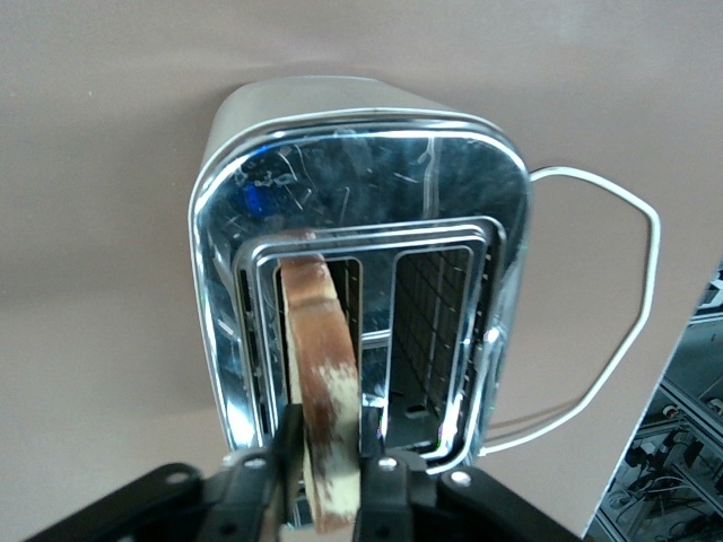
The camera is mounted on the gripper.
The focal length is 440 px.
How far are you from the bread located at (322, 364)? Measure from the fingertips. 3.3 centimeters.
